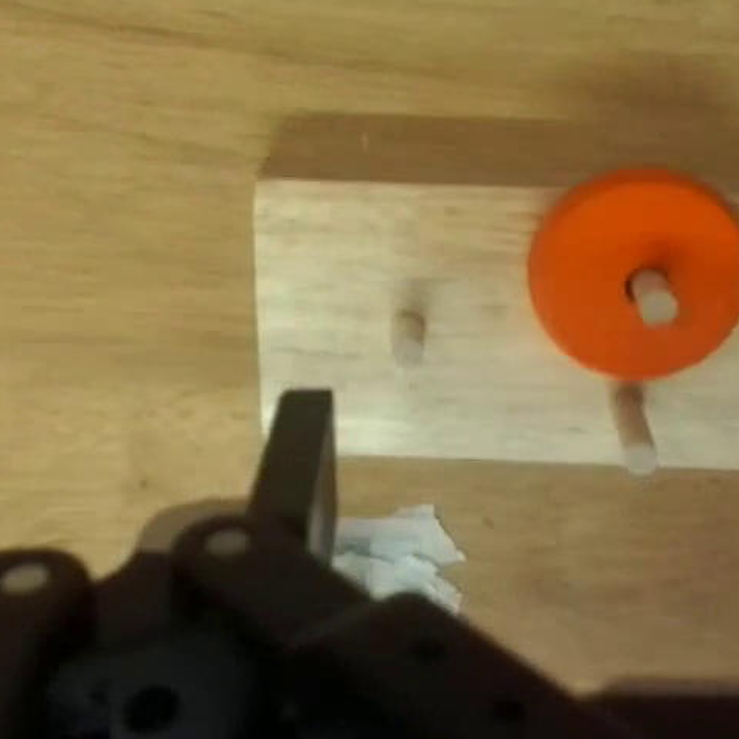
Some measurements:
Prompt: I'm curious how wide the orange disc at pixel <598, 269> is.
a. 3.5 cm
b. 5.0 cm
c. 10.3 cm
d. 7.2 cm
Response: a

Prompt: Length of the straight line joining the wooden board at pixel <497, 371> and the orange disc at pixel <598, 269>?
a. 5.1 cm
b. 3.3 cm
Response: b

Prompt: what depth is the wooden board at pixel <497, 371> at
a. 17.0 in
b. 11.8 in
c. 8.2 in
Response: c

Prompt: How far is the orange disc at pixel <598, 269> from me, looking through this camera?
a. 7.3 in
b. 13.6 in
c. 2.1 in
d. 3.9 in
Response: a

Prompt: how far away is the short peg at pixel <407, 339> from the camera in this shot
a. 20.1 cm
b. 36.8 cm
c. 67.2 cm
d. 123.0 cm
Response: a

